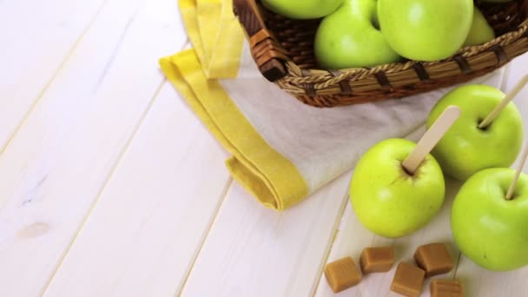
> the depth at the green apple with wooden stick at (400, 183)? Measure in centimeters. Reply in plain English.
Looking through the camera, the green apple with wooden stick at (400, 183) is about 67.1 cm away.
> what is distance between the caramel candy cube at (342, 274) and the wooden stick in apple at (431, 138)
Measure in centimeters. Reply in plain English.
The direct distance between the caramel candy cube at (342, 274) and the wooden stick in apple at (431, 138) works out to 12.1 cm.
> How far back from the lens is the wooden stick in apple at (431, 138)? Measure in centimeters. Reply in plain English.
Measured from the camera, the wooden stick in apple at (431, 138) is 65.2 cm away.
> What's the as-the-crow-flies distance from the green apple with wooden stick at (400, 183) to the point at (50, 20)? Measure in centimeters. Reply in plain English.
The estimated distance from the point at (50, 20) to the green apple with wooden stick at (400, 183) is 38.6 cm.
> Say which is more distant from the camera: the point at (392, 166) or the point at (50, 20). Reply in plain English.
From the camera's viewpoint, the farther of the point at (392, 166) and the point at (50, 20) is the point at (50, 20).
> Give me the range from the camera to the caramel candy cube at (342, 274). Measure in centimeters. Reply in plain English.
Measured from the camera, the caramel candy cube at (342, 274) is 68.1 cm away.
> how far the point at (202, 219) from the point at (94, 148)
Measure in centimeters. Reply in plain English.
Taking depth into account, the point at (202, 219) and the point at (94, 148) are 11.8 cm apart.
